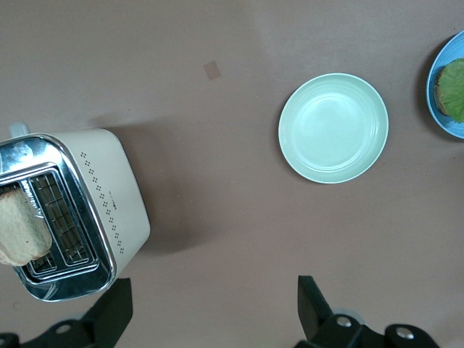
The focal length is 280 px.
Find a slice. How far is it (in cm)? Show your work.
Pixel: (25, 233)
Edge pixels: (26, 194), (26, 263)
Apparent span = 263 - 194 = 69 px
True span: about 9.6 cm
Depth = focal length * true span / apparent span = 280 * 9.6 / 69 = 39.0 cm
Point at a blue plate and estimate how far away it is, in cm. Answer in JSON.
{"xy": [445, 57], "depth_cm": 49.0}
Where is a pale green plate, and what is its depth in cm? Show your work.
Pixel: (334, 119)
Edge pixels: (293, 168), (373, 88)
Apparent span = sqrt((373 - 293)^2 + (168 - 88)^2) = 113 px
True span: about 20.0 cm
Depth = focal length * true span / apparent span = 280 * 20.0 / 113 = 49.6 cm
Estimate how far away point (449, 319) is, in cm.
60.3
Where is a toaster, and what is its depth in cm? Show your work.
Pixel: (75, 175)
Edge pixels: (60, 133), (90, 294)
Apparent span = sqrt((90 - 60)^2 + (294 - 133)^2) = 164 px
True span: about 24.3 cm
Depth = focal length * true span / apparent span = 280 * 24.3 / 164 = 41.5 cm
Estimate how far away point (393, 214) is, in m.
0.560
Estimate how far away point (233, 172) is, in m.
0.555
